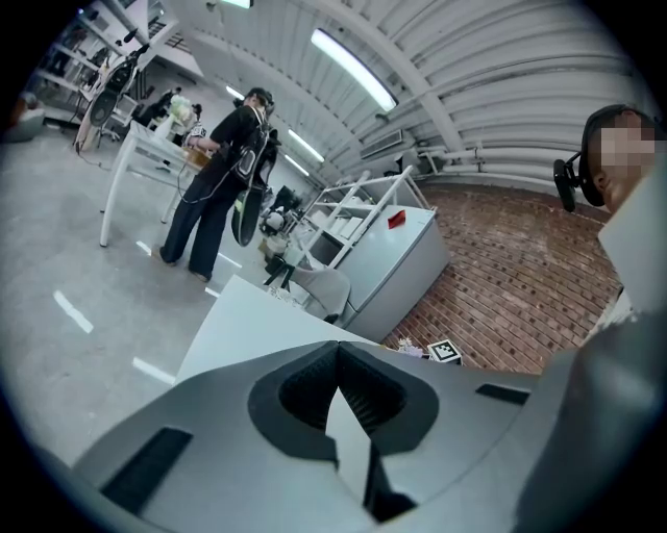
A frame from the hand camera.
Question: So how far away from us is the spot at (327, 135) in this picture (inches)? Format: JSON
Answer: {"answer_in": 123.0}

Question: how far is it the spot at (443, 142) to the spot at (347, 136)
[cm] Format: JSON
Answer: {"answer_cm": 196.6}

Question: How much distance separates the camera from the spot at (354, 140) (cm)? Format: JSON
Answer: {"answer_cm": 272.4}

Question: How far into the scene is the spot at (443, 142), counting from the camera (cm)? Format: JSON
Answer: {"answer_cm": 155.2}

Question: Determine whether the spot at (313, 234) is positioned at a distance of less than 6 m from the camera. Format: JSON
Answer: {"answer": true}

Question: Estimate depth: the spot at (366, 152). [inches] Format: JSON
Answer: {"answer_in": 99.9}

